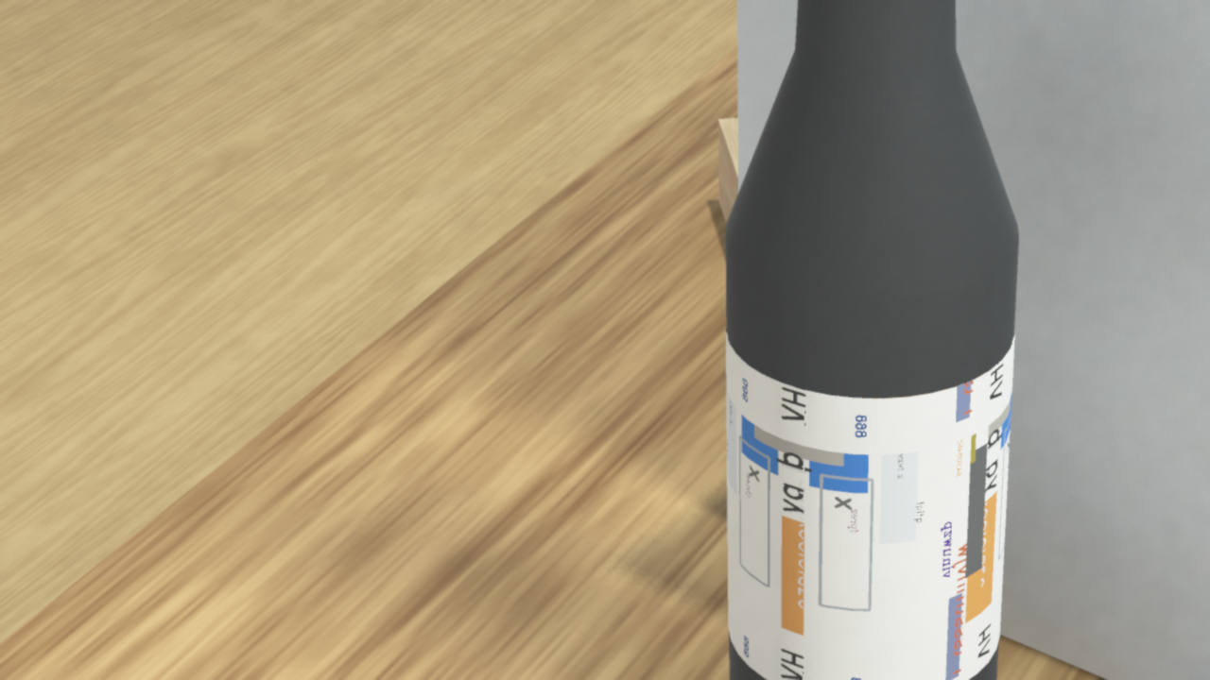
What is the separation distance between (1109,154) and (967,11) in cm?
4.5

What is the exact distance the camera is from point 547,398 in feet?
2.513

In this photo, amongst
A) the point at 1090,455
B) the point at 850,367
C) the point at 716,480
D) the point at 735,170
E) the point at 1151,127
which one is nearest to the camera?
the point at 850,367

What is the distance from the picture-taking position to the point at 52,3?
9.010 feet

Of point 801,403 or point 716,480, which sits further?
point 716,480

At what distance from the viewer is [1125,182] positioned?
0.576 m

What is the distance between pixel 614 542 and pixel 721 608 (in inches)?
1.65

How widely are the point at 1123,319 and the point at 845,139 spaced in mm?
109

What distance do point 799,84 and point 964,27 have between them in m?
0.082

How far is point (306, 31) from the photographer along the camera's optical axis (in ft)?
8.711

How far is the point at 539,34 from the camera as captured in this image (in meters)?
2.630

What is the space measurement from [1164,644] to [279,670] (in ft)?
0.700

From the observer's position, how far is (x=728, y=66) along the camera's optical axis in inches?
38.66

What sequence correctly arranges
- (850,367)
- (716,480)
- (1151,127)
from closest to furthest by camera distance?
1. (850,367)
2. (1151,127)
3. (716,480)

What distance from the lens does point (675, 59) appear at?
256.3 centimetres

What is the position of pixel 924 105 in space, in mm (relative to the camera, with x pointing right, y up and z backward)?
(62, 46, -514)

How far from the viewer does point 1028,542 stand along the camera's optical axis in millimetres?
635

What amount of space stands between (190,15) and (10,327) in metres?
0.677

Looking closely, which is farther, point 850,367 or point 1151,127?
point 1151,127

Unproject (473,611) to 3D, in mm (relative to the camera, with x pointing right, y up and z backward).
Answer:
(-33, -69, -671)

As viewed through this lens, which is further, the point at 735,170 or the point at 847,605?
the point at 735,170

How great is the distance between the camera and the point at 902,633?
1.823 feet

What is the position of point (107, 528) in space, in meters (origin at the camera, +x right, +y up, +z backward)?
(-0.346, -0.131, -1.840)
